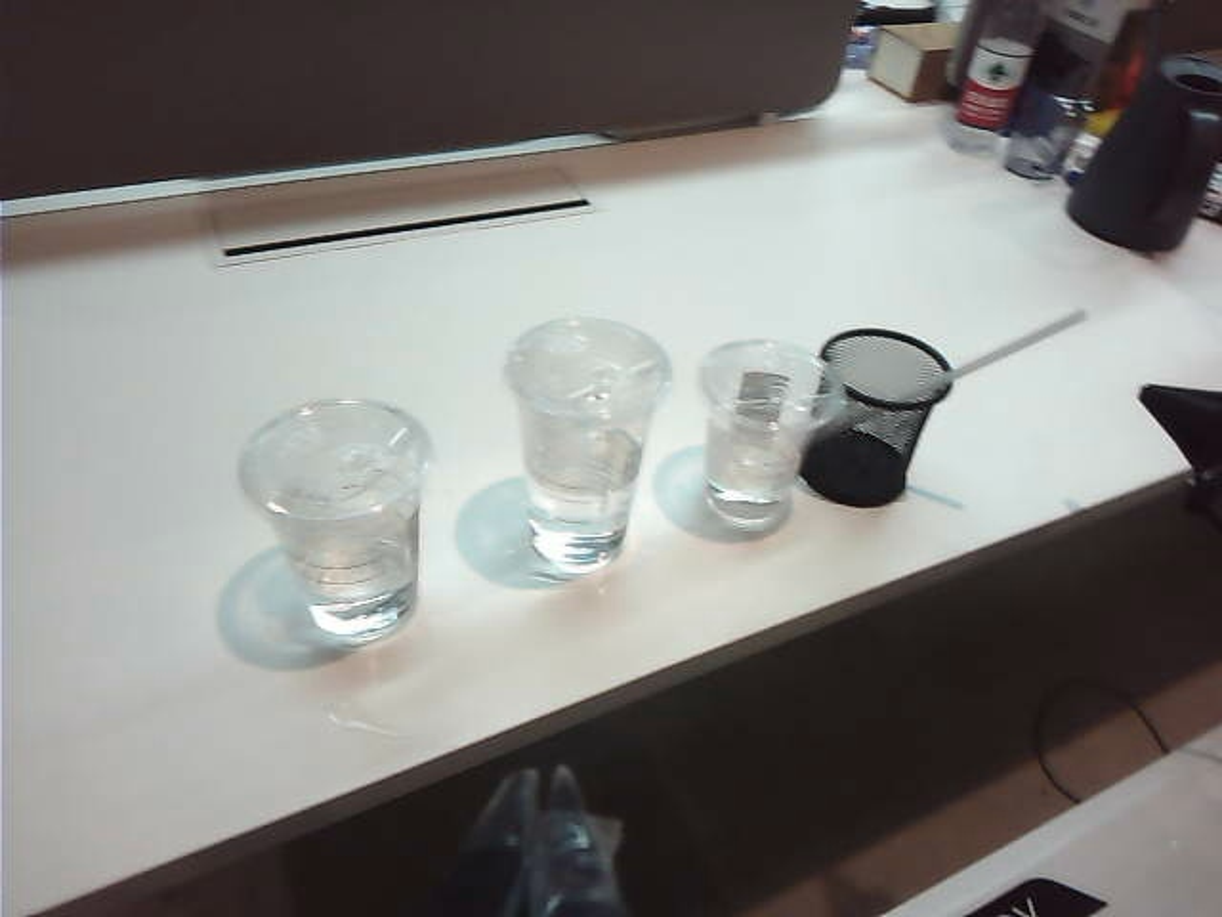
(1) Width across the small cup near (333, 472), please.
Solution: Approximately 3.3 inches.
